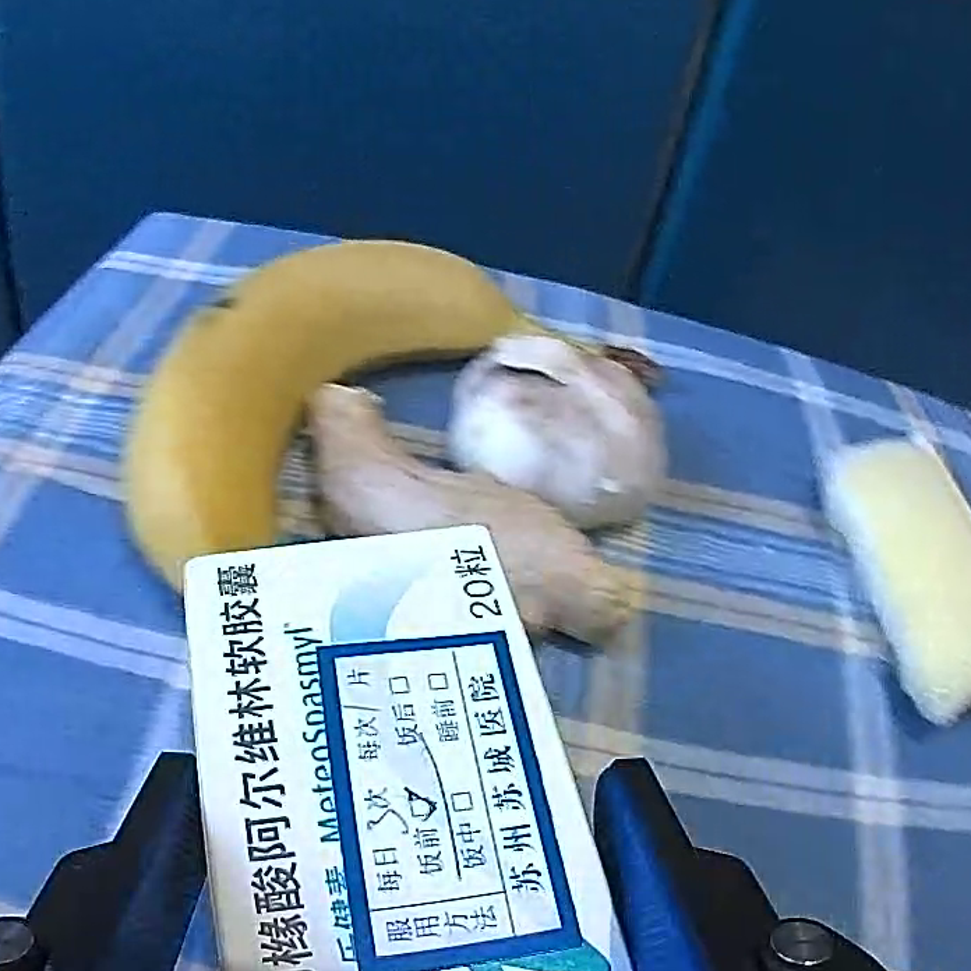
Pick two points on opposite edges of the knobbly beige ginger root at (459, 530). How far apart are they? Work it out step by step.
True size ≈ 8.6 cm
Edges: (308, 436), (620, 632)
Size in pixels = sqrt((620 - 308)^2 + (632 - 436)^2) = 368 px
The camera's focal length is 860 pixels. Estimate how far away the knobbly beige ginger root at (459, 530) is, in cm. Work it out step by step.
Distance from the camera = focal length * true size / size in pixels = 860 * 8.6 / 368 = 20.1 cm
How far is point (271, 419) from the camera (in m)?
0.200
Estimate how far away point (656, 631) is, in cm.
19.8
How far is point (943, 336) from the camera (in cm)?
57.8
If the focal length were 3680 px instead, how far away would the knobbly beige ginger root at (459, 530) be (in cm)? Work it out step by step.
Distance from the camera = focal length * true size / size in pixels = 3680 * 8.6 / 368 = 86.0 cm
